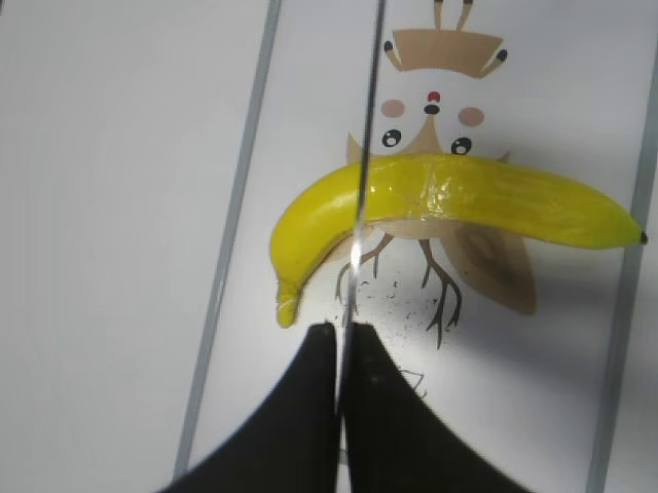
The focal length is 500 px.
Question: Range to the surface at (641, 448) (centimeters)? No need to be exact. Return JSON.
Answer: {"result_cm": 25}

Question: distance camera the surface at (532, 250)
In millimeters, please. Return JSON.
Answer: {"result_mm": 259}

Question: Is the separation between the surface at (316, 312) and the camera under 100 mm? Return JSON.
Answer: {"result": false}

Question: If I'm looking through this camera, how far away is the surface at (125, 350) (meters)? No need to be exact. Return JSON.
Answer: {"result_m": 0.33}

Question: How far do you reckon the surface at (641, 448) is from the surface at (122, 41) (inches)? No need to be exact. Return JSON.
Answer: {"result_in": 15}

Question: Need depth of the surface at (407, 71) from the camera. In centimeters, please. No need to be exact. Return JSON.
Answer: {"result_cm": 28}

